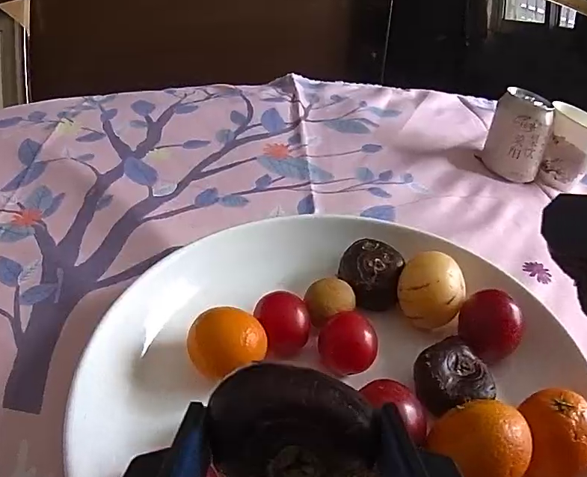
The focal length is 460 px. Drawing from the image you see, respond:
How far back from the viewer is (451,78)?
110.4 cm

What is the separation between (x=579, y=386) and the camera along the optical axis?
0.657 ft

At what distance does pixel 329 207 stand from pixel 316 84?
294 millimetres

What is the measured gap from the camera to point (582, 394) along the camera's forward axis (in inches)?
7.72

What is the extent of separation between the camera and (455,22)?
3.350 feet

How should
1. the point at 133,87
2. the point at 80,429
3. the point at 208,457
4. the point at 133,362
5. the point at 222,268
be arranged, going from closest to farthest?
the point at 208,457 → the point at 80,429 → the point at 133,362 → the point at 222,268 → the point at 133,87

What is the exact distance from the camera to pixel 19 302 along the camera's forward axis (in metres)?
0.248

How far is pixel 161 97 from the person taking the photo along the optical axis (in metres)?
0.504

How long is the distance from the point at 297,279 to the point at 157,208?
0.435 ft

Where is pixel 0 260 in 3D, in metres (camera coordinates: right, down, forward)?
(-0.205, 0.009, 0.276)

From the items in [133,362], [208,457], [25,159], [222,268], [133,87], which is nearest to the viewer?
[208,457]

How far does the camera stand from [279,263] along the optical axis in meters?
0.267

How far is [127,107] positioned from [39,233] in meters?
0.224

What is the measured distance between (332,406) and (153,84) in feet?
3.553

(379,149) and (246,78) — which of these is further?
(246,78)

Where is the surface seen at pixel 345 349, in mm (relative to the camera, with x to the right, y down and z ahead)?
(25, 52, 212)

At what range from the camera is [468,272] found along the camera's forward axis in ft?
0.869

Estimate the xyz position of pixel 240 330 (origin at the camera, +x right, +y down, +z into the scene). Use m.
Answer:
(-0.024, 0.041, 0.201)

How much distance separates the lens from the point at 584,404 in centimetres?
17.0

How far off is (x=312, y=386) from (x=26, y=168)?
387mm

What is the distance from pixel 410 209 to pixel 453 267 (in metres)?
0.140

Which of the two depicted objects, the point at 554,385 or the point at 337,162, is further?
the point at 337,162

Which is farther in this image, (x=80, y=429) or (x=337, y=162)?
(x=337, y=162)
